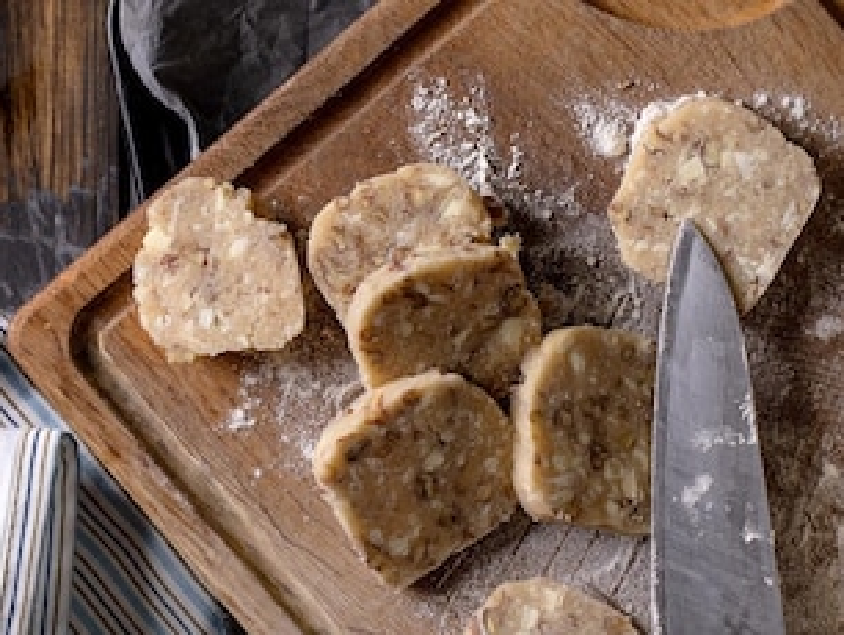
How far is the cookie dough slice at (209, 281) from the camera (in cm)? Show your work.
Opposite edges: (204, 176), (204, 359)
Actual size: about 5.4 cm
Size in the image = 359 - 176 = 183 px
Focal length: about 2580 px
Distance = focal length * actual size / size in the image = 2580 * 5.4 / 183 = 76.1 cm
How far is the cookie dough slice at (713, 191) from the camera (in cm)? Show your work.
Opposite edges: (717, 94), (655, 283)
Actual size: about 5.8 cm
Size in the image = sqrt((717 - 655)^2 + (283 - 94)^2) = 199 px
Distance = focal length * actual size / size in the image = 2580 * 5.8 / 199 = 75.2 cm
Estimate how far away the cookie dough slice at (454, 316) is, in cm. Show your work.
Opposite edges: (343, 320), (541, 320)
Actual size: about 5.8 cm
Size in the image = 541 - 343 = 198 px
Distance = focal length * actual size / size in the image = 2580 * 5.8 / 198 = 75.6 cm
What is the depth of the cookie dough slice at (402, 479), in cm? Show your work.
Opposite edges: (335, 519), (507, 416)
Actual size: about 5.9 cm
Size in the image = sqrt((507 - 335)^2 + (519 - 416)^2) = 200 px
Distance = focal length * actual size / size in the image = 2580 * 5.9 / 200 = 76.1 cm
